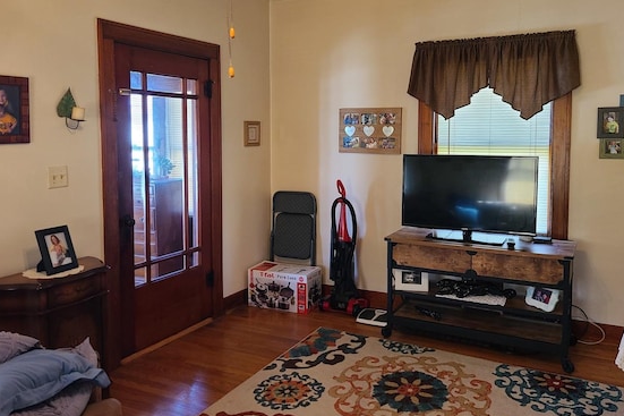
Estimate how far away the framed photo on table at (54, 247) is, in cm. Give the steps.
Edges: (50, 227), (59, 273)
Actual size ≈ 24.0 cm
Apparent size = sqrt((59 - 50)^2 + (273 - 227)^2) = 47 px
Focal length ≈ 530 px
Depth = focal length * actual size / apparent size = 530 * 24.0 / 47 = 270.6 cm
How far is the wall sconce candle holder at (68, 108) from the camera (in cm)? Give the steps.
Edges: (60, 98), (80, 126)
Actual size ≈ 19.5 cm
Apparent size = sqrt((80 - 60)^2 + (126 - 98)^2) = 34 px
Depth = focal length * actual size / apparent size = 530 * 19.5 / 34 = 304.0 cm
